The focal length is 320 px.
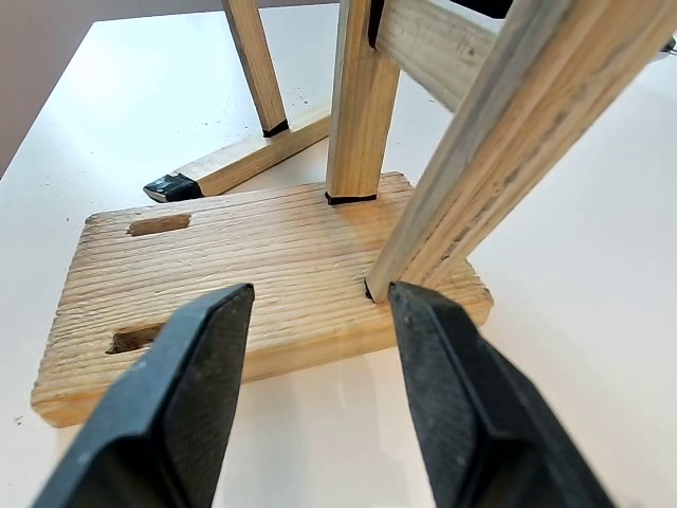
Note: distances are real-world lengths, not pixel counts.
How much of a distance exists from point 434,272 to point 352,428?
85 mm

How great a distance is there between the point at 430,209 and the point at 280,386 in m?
0.117

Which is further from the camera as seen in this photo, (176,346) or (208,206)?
(208,206)

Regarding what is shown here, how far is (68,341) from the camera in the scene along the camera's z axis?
15.8 cm

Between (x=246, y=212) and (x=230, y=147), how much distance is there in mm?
106

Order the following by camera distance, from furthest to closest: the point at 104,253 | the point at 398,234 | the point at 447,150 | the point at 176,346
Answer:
the point at 104,253 > the point at 398,234 > the point at 447,150 > the point at 176,346

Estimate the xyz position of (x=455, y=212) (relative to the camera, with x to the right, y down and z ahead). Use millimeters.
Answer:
(43, -21, 114)

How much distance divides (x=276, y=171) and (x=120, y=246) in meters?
0.148

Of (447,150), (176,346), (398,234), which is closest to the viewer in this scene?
(176,346)

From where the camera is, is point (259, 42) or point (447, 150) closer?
point (447, 150)

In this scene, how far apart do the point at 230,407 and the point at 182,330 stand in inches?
1.03

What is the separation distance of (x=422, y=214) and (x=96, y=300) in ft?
0.570

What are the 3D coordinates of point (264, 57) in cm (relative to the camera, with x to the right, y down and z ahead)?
(-5.5, -17.1, 25.6)

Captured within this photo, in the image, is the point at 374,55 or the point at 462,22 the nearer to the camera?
the point at 462,22

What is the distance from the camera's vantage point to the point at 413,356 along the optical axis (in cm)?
8.5

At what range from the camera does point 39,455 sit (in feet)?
0.483

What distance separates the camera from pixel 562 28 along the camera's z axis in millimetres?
70

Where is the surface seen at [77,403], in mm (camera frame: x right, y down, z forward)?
(-116, 59, 145)

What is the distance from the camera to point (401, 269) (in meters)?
0.144

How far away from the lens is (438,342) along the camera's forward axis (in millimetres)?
68

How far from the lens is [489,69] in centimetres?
8.4

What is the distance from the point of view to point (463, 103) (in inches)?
3.73

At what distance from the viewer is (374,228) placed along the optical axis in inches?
8.28
